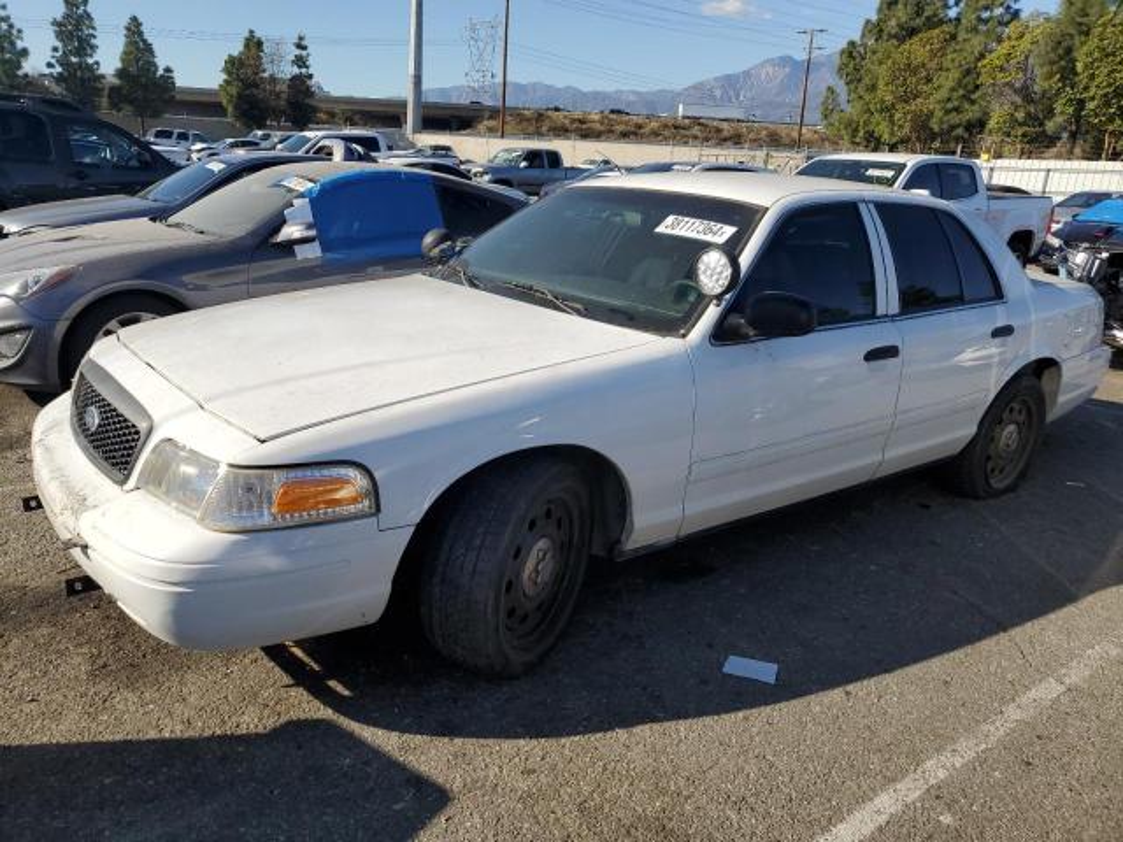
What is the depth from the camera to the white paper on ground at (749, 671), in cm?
334.8
